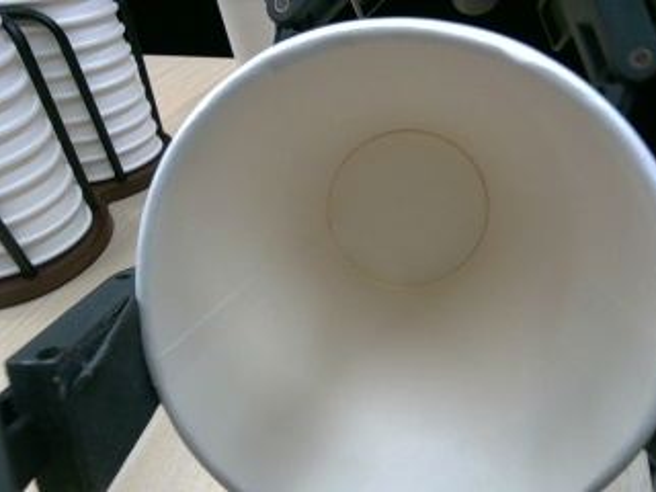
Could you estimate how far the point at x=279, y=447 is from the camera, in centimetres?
Around 8.0 centimetres
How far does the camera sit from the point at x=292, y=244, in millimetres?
Around 99 millimetres
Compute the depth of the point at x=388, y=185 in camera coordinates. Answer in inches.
Around 4.3 inches
